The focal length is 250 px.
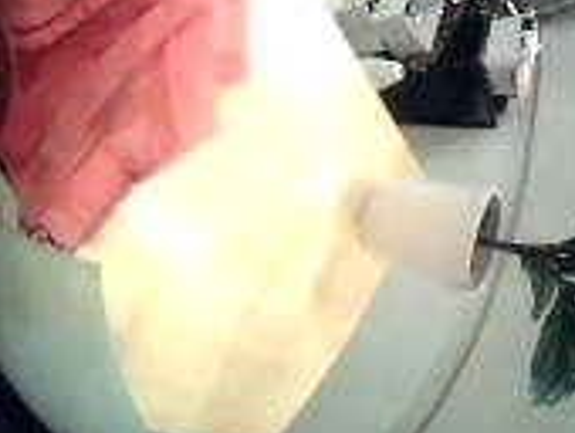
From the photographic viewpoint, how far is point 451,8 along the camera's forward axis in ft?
2.966

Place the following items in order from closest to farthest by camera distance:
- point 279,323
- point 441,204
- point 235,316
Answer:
1. point 441,204
2. point 235,316
3. point 279,323

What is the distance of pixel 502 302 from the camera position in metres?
0.677

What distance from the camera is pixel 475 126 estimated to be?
3.254 feet

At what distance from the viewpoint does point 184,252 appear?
33.1 centimetres

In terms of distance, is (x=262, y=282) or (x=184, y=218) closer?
(x=184, y=218)

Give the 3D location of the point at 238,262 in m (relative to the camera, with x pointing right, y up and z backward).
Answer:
(-0.066, -0.063, -0.373)

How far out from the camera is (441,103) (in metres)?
1.062

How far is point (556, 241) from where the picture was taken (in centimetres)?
59.0

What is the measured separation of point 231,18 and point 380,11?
1085mm

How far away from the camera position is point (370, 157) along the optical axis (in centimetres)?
44.4

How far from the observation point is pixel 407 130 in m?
1.332

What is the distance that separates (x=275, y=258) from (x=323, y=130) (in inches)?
8.04

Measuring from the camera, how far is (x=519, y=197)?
2.434 feet

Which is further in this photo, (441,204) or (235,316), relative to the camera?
(235,316)

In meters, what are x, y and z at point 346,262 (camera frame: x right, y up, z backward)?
(0.104, -0.087, -0.488)

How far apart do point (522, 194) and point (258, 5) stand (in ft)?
3.562

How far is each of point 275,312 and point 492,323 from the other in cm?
71.7

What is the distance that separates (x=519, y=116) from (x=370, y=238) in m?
1.106

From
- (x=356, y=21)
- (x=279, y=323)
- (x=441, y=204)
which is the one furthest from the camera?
(x=356, y=21)

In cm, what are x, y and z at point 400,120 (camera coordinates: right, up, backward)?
(66.5, 54.7, -133.9)

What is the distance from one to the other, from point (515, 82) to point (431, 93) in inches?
18.46

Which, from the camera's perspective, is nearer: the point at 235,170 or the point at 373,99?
the point at 235,170
